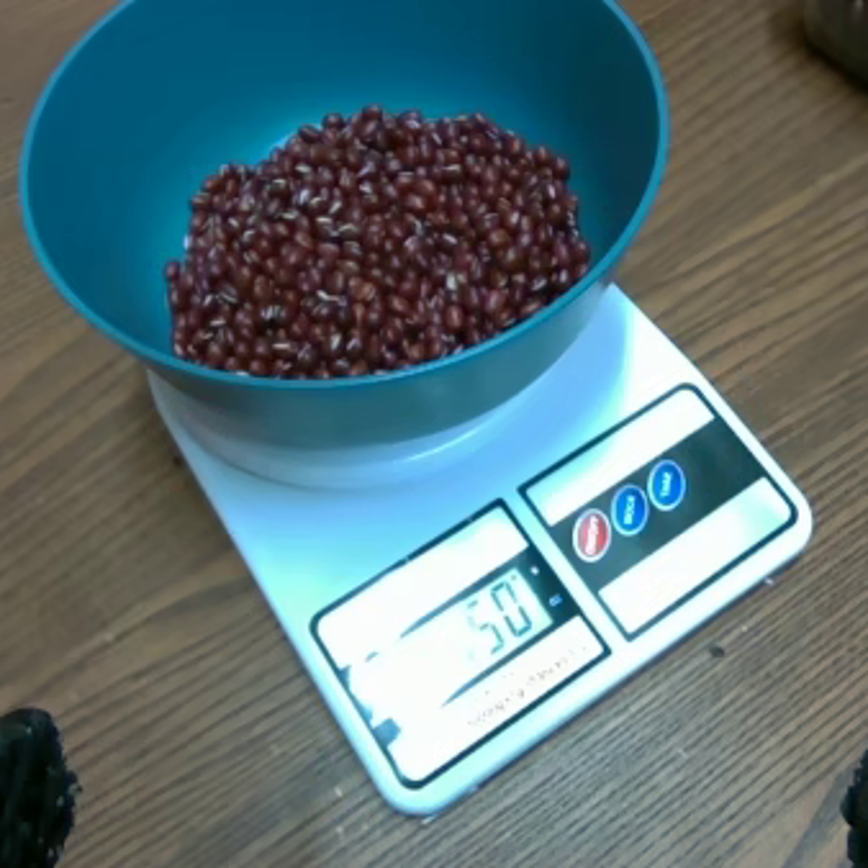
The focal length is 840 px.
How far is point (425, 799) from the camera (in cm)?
22.1
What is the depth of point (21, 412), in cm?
29.9
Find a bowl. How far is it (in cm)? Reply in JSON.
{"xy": [193, 78], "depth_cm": 26.1}
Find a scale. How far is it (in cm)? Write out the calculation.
Position in the image: (489, 561)
Edge pixels: (273, 609), (683, 355)
Size in pixels = sqrt((683 - 273)^2 + (609 - 355)^2) = 482 px
Actual size ≈ 15.1 cm
Distance from the camera = focal length * actual size / size in pixels = 840 * 15.1 / 482 = 26.3 cm
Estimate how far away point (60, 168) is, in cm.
22.3
